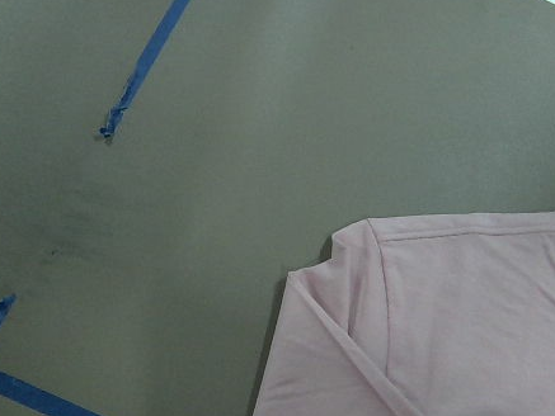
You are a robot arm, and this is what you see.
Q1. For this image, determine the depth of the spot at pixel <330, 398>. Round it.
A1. 32 cm

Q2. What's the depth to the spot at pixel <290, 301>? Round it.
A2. 34 cm

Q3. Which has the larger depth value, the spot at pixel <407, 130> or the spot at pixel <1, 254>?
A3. the spot at pixel <407, 130>

